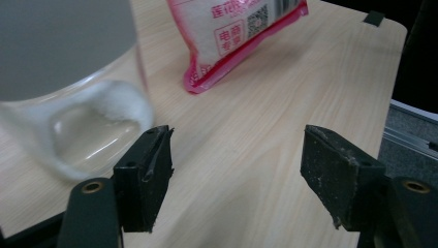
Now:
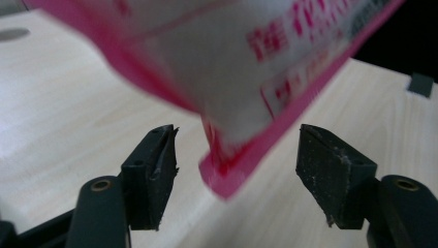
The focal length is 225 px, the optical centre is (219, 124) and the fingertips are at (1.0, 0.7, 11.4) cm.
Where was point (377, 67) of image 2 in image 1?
[343, 7]
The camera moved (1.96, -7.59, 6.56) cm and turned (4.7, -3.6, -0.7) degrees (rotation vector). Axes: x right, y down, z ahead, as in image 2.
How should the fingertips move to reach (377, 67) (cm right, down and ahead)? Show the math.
In image 1: (343, 7)
Lens distortion: small
Without the rotation = (343, 7) rotated by (-4.7, 3.6, 0.7) degrees = (358, 27)
Parallax in y = 27 - 67 = -40 px
Pixels from centre = 27 - 124 = -97 px
Depth = (focal length · move down - pixels from centre · move ahead) / parallax = (225 · (-7.59) - (-97) · 6.56) / (-40) = (-1707.75 - (-636.32)) / (-40) = -1071.43 / (-40) = 26.8 cm
Right of the camera ≈ 19.1 cm
Down from the camera ≈ -6.8 cm
Offset = (right, down, depth) - fingertips = (19.1, -6.8, 26.8) - (1.0, 0.7, 11.4) = (18.1, -7.5, 15.4) cm
Would the fingertips close on that exact spot? no
